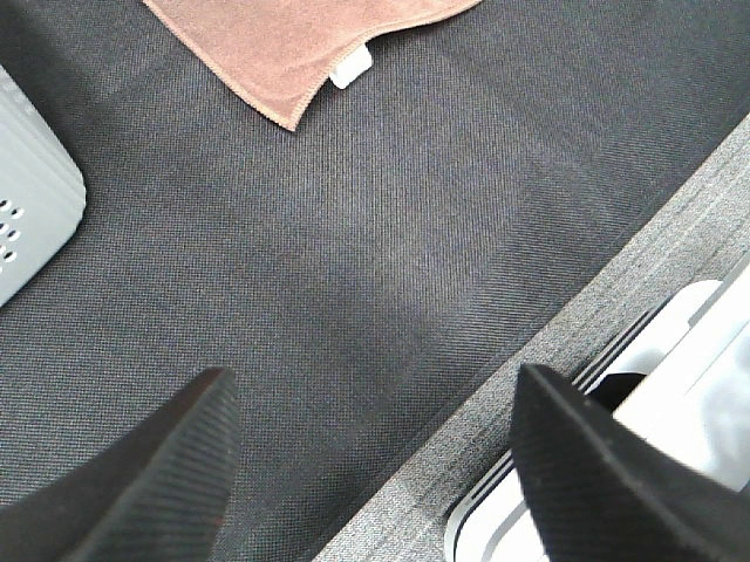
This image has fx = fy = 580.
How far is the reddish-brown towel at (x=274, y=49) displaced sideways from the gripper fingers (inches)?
left 2.4 in
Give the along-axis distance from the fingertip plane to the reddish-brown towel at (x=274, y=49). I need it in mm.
310 mm
